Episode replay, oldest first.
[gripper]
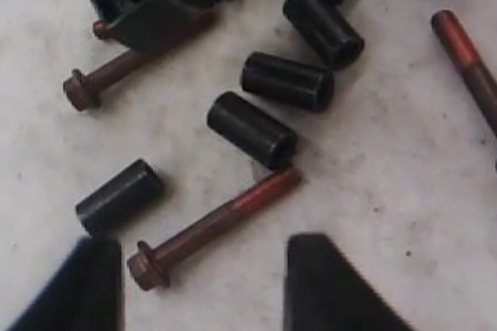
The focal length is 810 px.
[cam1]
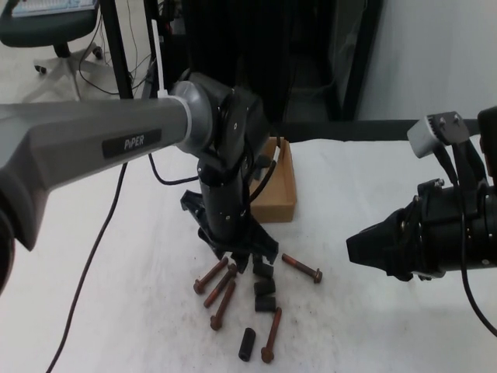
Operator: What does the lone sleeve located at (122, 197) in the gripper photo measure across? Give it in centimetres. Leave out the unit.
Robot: 1.7
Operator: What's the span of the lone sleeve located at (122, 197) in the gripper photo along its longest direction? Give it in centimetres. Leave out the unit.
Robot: 3.7
